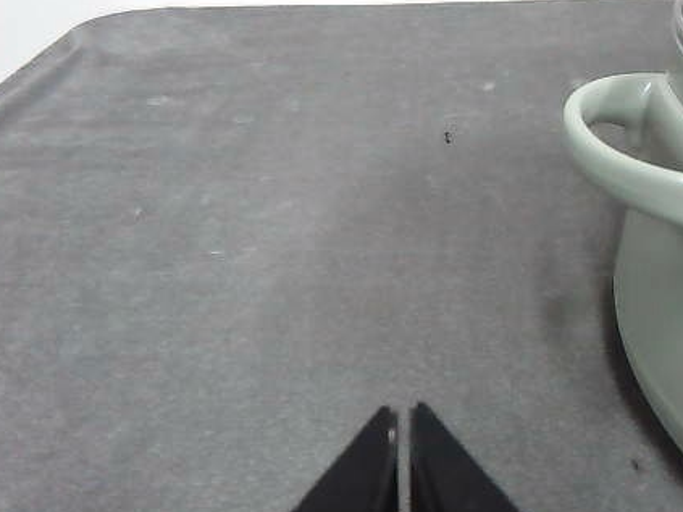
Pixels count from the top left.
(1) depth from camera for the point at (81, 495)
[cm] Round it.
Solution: approximately 27 cm
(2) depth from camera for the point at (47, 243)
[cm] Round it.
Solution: approximately 41 cm
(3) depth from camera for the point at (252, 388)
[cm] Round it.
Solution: approximately 30 cm
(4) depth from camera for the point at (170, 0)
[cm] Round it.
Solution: approximately 74 cm
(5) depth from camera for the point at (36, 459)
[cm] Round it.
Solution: approximately 28 cm
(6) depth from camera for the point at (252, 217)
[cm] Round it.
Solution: approximately 41 cm
